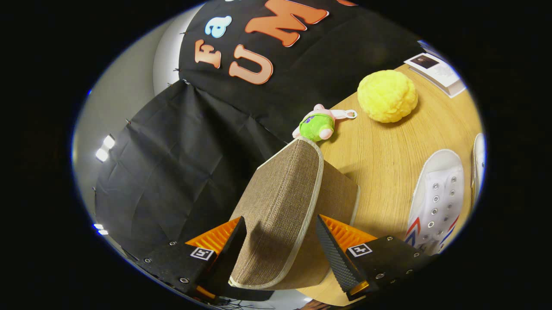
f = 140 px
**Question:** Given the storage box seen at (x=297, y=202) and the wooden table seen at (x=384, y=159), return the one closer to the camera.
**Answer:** the storage box

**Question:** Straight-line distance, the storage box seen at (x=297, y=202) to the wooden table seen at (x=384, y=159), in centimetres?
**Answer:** 23.0 centimetres

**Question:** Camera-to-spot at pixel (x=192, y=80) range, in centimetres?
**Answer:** 91.0 centimetres

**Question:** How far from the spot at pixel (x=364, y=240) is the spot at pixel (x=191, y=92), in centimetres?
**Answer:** 148.7 centimetres

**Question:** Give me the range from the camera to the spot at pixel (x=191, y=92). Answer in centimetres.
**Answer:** 96.7 centimetres

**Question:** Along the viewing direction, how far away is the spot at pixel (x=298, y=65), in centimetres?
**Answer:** 55.7 centimetres

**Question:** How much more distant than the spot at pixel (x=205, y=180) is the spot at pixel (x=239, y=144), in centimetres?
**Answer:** 17.3 centimetres

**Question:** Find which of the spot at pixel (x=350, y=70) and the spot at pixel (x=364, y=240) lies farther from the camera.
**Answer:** the spot at pixel (x=350, y=70)

